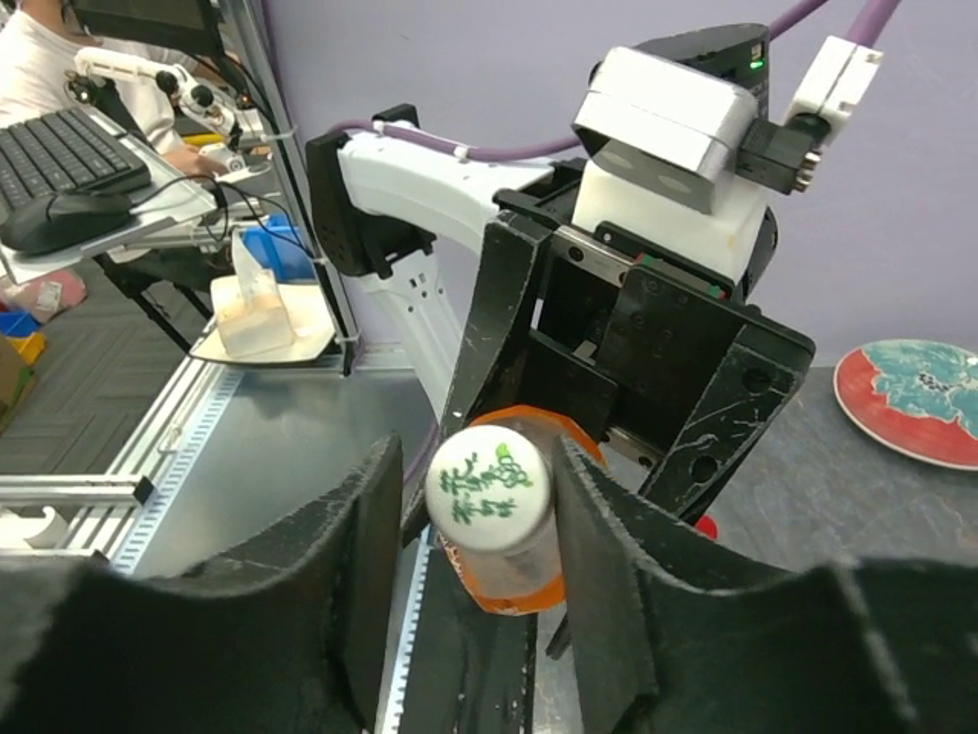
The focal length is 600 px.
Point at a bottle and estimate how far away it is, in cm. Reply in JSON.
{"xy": [491, 480], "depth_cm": 13.6}
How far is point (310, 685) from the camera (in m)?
0.063
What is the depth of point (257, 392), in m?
0.904
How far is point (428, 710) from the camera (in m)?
0.545
